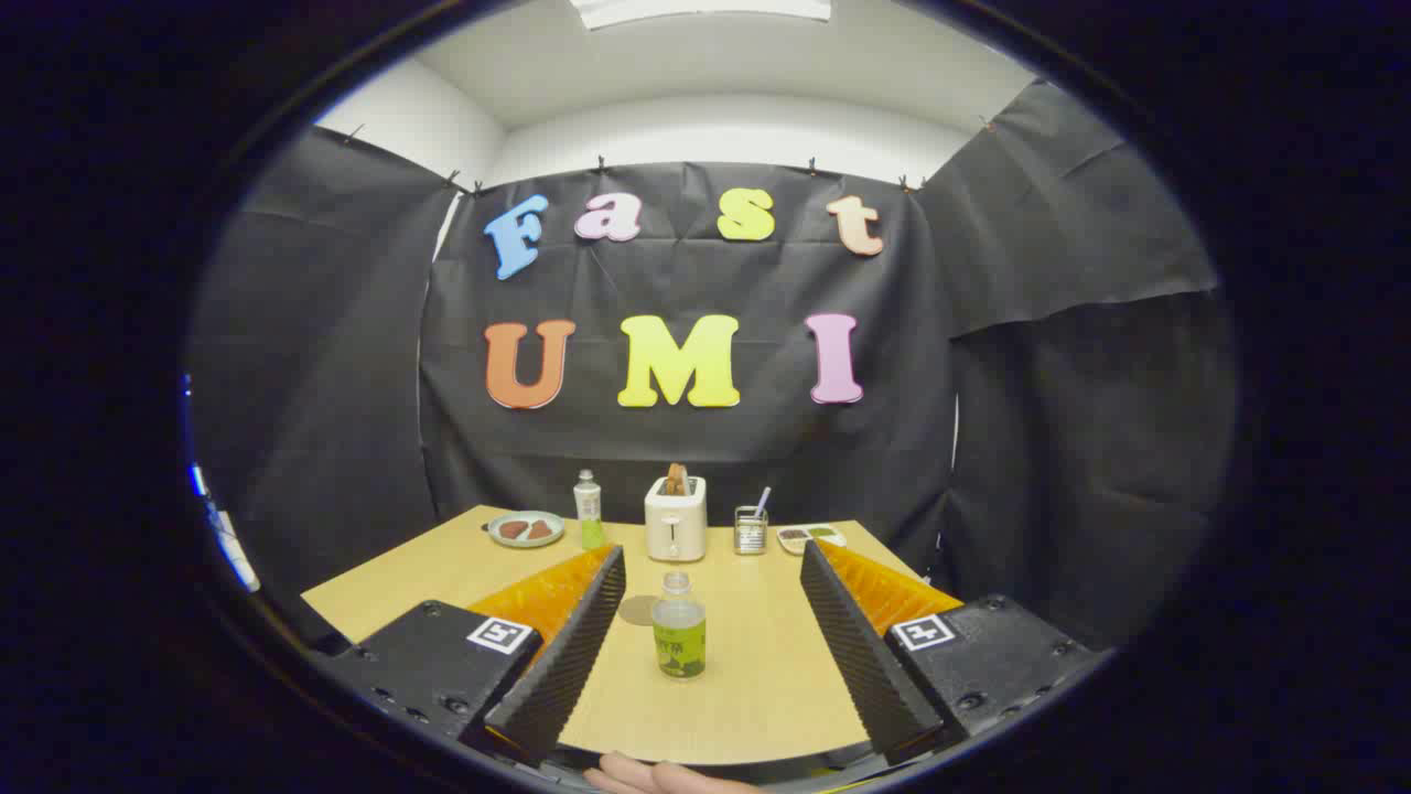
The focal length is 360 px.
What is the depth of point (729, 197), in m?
1.045
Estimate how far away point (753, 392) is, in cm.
101.6
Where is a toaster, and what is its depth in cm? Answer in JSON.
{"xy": [675, 517], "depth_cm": 70.4}
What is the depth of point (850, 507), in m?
1.005
